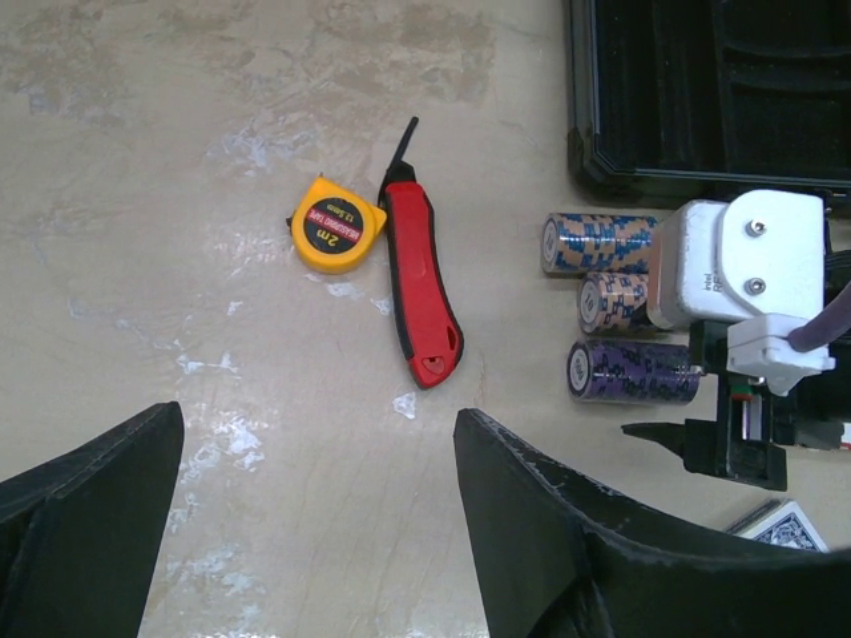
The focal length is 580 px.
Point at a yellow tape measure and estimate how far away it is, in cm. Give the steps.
Location: (337, 222)
Edge pixels: (311, 266), (354, 194)
Size in the image = √((354 - 311)² + (266 - 194)²) = 84 px
Physical size ≈ 5.7 cm
Distance = focal length · physical size / size in the image = 580 · 5.7 / 84 = 39.4 cm
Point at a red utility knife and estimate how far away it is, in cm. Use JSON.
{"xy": [431, 338], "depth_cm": 37.0}
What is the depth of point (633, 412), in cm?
38.4
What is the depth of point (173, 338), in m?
0.39
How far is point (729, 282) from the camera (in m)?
0.19
